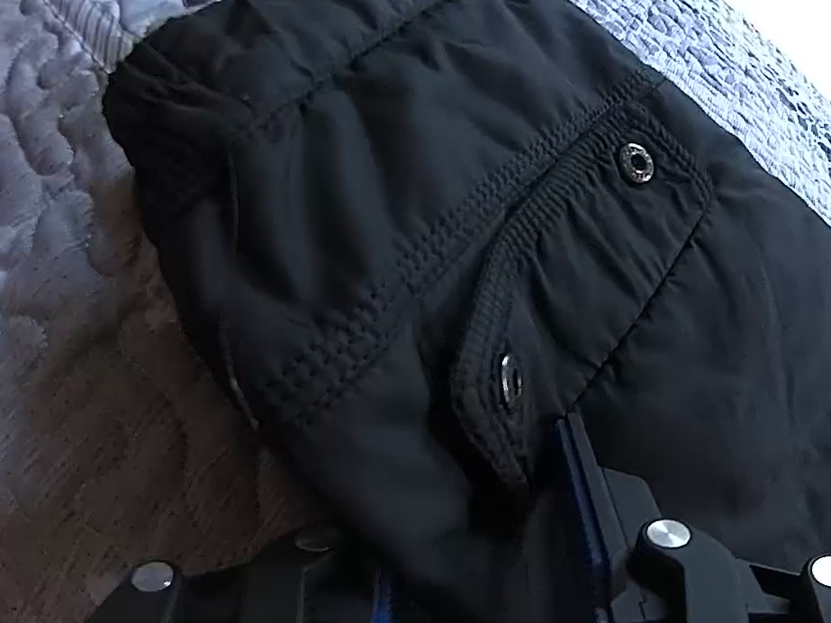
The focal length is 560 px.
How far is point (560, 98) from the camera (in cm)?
13.2
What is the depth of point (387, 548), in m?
0.084
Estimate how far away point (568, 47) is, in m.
0.146
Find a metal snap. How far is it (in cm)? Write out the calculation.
Pixel: (512, 385)
Edge pixels: (511, 354), (511, 409)
Apparent span = 409 - 354 = 55 px
Actual span ~ 1.1 cm
Distance from the camera = focal length * actual span / apparent span = 560 * 1.1 / 55 = 11.2 cm
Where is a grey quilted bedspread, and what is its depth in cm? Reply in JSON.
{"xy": [31, 426], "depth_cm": 10.0}
